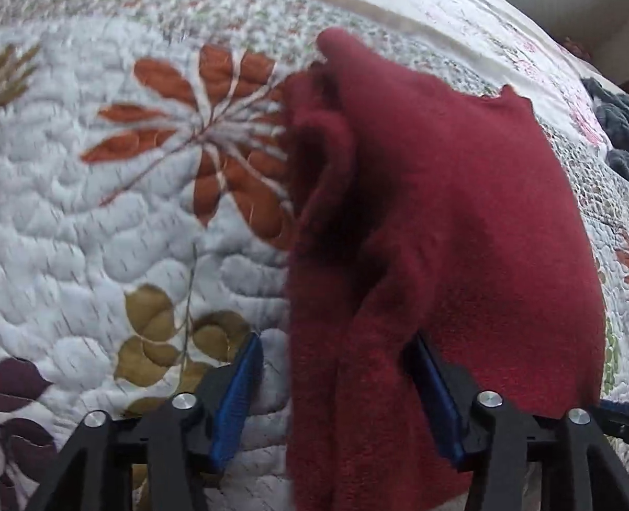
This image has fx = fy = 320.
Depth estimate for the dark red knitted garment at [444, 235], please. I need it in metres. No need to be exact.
Its depth is about 0.12 m.
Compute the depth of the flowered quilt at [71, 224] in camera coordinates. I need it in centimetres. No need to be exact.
10 cm.
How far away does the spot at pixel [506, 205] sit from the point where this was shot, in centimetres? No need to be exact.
About 14 cm from the camera.
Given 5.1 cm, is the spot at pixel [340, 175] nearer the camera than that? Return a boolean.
false
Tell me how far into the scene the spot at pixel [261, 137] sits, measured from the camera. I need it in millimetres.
About 166 mm.
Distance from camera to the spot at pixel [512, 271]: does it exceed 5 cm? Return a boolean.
true
